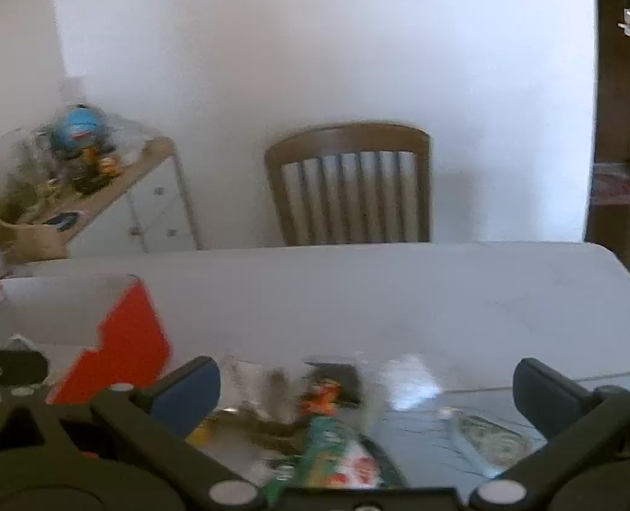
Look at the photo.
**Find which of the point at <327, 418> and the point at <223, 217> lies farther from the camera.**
The point at <223, 217>, it's more distant.

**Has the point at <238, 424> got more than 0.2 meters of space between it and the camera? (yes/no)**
Yes.

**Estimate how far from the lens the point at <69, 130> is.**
The camera is 1.200 meters from the point at <69, 130>.

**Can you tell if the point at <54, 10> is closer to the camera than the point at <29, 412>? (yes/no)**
No.

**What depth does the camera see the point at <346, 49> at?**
Roughly 1.145 meters from the viewpoint.

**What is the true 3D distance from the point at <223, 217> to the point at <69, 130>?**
Roughly 0.577 meters in a straight line.

